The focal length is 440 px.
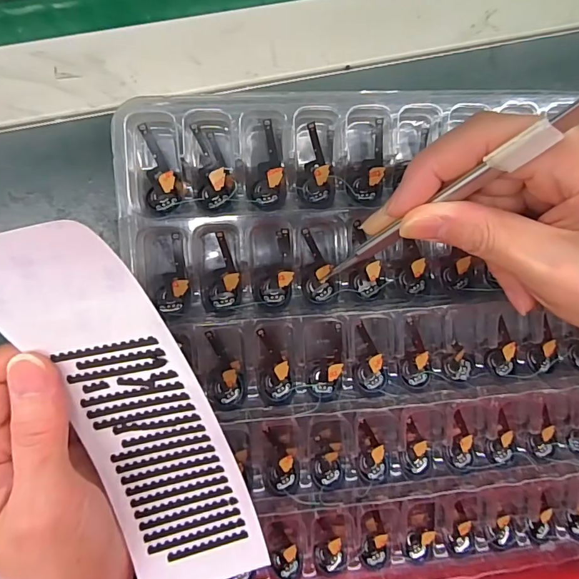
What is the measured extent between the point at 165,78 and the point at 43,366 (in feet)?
0.51

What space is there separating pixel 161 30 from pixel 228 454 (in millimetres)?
216

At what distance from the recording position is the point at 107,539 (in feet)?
0.66

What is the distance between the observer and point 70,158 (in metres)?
0.24

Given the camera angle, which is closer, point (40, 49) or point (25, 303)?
point (25, 303)

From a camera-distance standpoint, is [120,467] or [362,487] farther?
[362,487]

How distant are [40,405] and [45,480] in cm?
2.8

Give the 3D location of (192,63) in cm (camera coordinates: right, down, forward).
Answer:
(-5.3, -12.4, 23.2)

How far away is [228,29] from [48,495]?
23.1 centimetres

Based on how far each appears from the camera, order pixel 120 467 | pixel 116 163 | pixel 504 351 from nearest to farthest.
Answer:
pixel 116 163 < pixel 120 467 < pixel 504 351

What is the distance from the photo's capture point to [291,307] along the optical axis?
0.22 meters

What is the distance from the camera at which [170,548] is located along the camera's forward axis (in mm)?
224

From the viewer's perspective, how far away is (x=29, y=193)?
239 millimetres

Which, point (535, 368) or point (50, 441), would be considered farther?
point (535, 368)

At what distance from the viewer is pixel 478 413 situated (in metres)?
0.24

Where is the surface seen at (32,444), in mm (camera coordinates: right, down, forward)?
(-97, 58, 180)

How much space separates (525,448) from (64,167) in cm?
29.6

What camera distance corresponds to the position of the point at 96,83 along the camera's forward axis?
23.0 cm

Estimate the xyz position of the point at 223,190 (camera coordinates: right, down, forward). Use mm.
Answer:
(-31, -49, 209)

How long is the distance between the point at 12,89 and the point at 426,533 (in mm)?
325

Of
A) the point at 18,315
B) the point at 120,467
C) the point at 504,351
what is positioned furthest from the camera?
the point at 504,351

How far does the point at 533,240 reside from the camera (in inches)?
6.04

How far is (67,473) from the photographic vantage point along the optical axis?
0.19 meters
